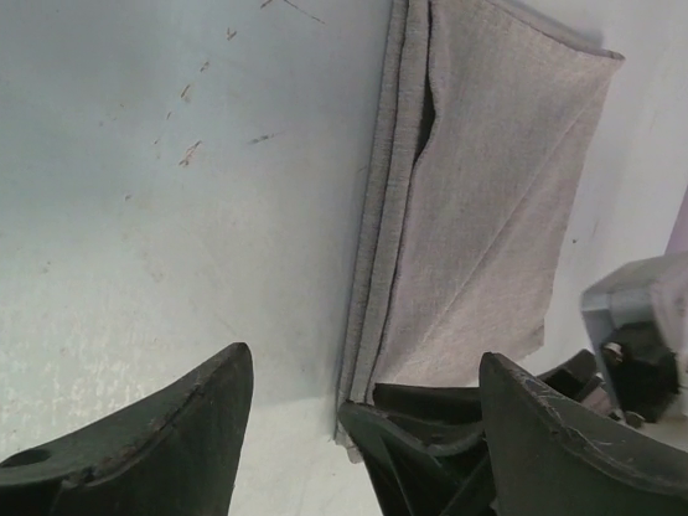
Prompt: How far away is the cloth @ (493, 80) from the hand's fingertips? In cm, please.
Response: about 22.3 centimetres

